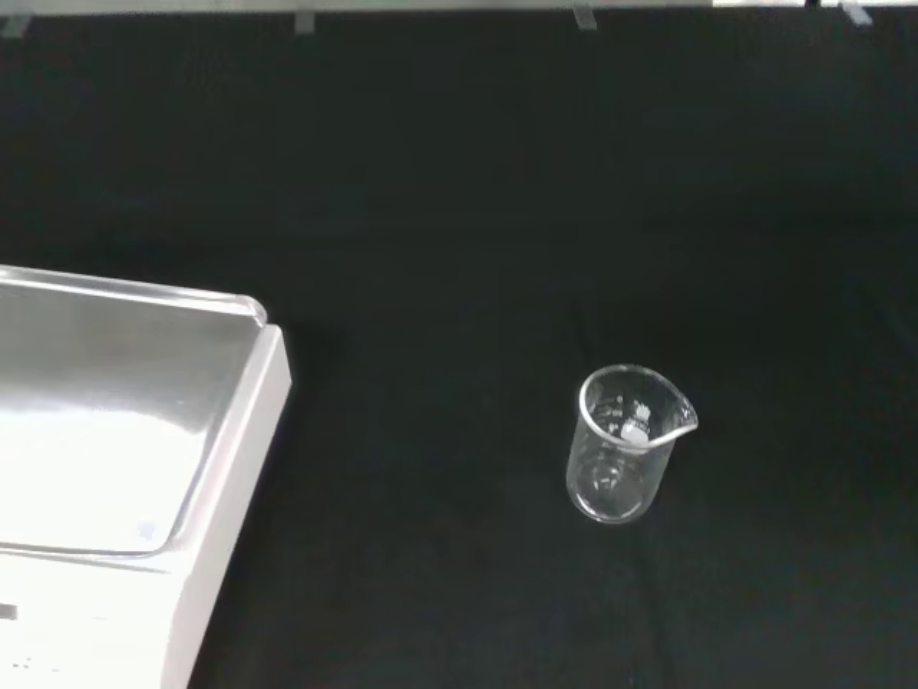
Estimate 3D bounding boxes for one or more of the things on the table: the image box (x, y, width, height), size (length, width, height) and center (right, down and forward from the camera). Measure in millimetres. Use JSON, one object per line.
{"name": "clear glass beaker", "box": [567, 365, 132, 159], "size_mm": [56, 51, 78], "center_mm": [88, 56, 467]}

